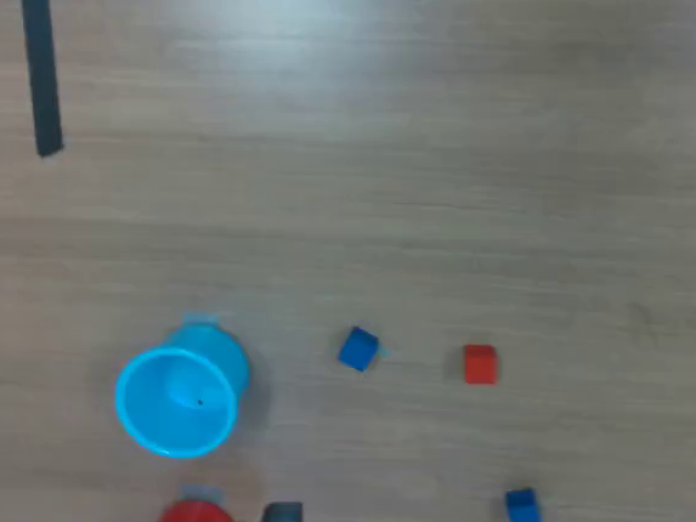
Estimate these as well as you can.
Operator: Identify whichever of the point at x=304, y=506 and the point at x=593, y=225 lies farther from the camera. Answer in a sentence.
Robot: Measured from the camera, the farther of the point at x=304, y=506 and the point at x=593, y=225 is the point at x=304, y=506.
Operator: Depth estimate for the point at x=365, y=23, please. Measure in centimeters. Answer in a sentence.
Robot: The range from the camera to the point at x=365, y=23 is 57.1 cm.
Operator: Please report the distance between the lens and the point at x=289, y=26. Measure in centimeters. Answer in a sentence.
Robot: The estimated depth of the point at x=289, y=26 from the camera is 57.8 cm.
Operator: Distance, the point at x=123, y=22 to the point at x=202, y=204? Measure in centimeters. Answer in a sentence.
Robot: The real-world distance between the point at x=123, y=22 and the point at x=202, y=204 is approximately 15.4 cm.
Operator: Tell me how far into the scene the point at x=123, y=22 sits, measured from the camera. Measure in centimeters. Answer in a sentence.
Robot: As far as I can tell, the point at x=123, y=22 is 59.2 cm from the camera.
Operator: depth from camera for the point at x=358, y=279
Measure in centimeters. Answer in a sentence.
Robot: Measured from the camera, the point at x=358, y=279 is 63.2 cm away.
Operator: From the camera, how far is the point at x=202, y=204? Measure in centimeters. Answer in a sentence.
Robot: Seen from the camera, the point at x=202, y=204 lies at a depth of 62.9 cm.
